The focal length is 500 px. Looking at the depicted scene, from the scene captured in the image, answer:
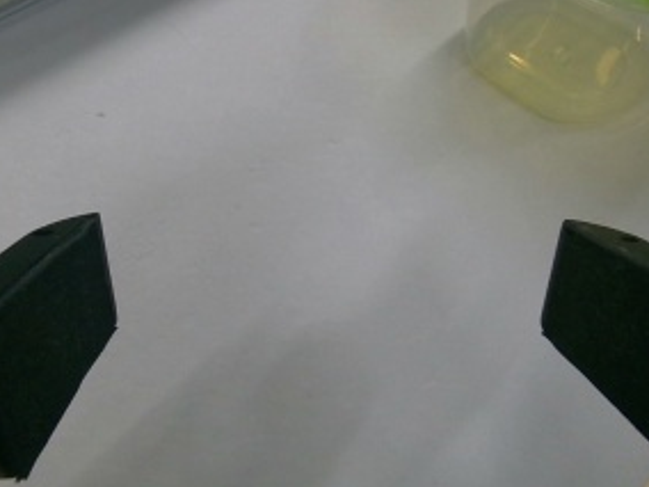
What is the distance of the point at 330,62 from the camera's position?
19.2 cm

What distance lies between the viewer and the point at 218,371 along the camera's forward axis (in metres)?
0.131

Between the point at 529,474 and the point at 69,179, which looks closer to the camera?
the point at 529,474

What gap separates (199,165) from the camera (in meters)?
0.164

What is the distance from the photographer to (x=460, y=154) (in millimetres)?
174

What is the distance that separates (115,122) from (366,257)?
0.101 metres

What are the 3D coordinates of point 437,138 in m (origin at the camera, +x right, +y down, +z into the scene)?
(0.039, -0.037, 0.177)

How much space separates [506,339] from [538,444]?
0.028 m

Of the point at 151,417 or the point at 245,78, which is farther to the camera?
the point at 245,78

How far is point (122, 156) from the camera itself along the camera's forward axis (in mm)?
164

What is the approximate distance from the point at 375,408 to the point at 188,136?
10.9cm

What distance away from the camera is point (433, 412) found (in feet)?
0.426

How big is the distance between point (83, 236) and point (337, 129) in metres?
0.111

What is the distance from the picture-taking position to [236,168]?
0.540 feet

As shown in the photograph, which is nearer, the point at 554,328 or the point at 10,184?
the point at 554,328

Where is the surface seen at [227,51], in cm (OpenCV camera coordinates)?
(-3.8, -7.5, 19.2)

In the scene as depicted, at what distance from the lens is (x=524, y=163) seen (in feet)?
0.570

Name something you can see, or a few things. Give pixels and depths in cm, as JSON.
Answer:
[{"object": "container", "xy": [567, 53], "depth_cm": 20.2}]
